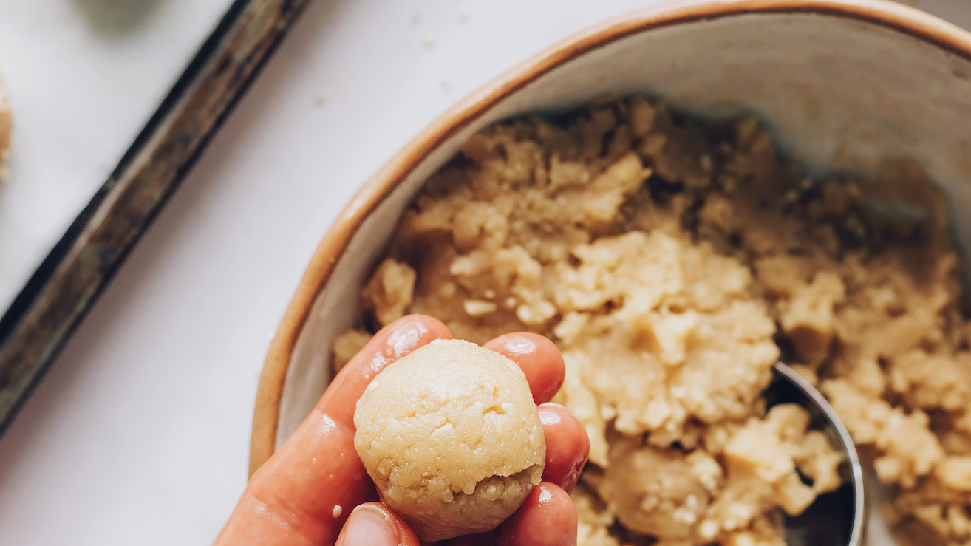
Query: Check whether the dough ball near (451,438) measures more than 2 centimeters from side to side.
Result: yes
